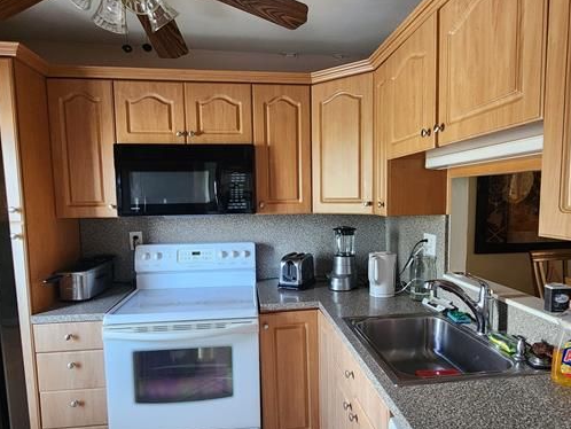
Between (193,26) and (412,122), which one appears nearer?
(412,122)

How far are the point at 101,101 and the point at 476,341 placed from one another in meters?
2.16

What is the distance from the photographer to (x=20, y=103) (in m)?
1.79

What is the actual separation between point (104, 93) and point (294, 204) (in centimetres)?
122

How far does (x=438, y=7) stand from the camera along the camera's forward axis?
4.19ft

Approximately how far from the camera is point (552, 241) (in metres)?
2.16

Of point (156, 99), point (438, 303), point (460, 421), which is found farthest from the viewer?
point (156, 99)

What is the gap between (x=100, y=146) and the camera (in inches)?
81.3

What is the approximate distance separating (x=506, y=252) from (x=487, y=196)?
1.19ft

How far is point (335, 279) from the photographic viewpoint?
2161 millimetres

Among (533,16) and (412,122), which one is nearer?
(533,16)

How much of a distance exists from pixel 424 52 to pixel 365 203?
2.77 ft

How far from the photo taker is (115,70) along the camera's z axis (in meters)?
2.03

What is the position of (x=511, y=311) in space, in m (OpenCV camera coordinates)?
(0.85, 0.36, 1.35)

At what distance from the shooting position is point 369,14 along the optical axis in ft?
6.44

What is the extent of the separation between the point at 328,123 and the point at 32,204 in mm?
1616

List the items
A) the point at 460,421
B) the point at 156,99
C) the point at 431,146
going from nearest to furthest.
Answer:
the point at 460,421 → the point at 431,146 → the point at 156,99

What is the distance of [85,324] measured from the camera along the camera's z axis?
1852mm

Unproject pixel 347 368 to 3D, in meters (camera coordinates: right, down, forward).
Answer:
(0.25, 0.61, 1.43)

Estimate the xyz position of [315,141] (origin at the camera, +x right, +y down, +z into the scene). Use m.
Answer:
(0.18, -0.43, 2.20)

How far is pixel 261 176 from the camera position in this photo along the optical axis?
85.6 inches

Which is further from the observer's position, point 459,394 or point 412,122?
point 412,122

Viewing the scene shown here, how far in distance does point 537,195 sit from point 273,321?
151 centimetres
